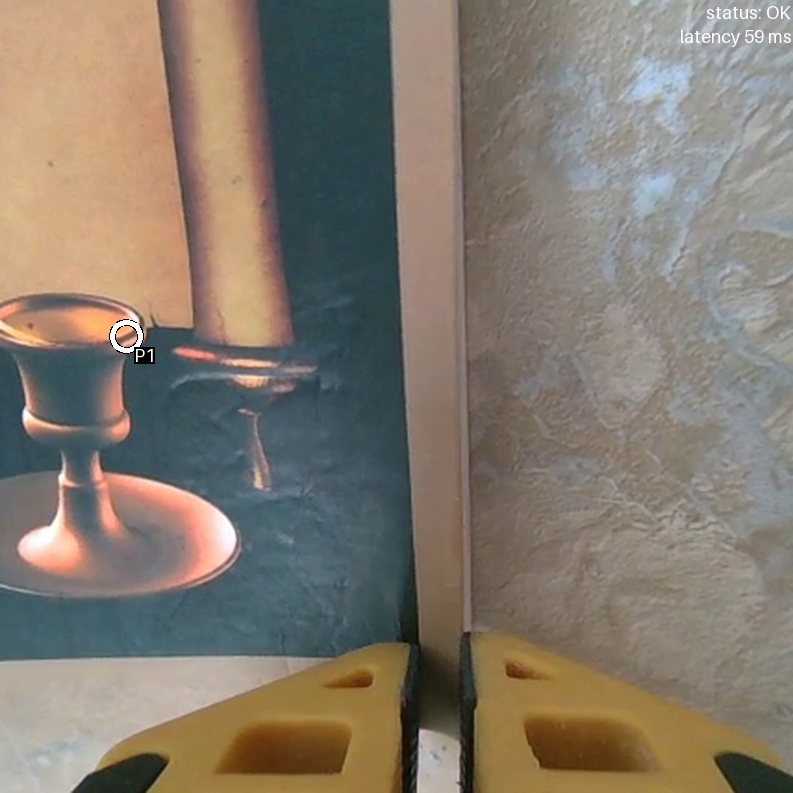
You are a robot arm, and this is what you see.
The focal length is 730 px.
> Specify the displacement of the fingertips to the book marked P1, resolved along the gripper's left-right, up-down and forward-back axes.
3.6 centimetres to the left, 4.3 centimetres up and 0.8 centimetres forward in the hand's frame.
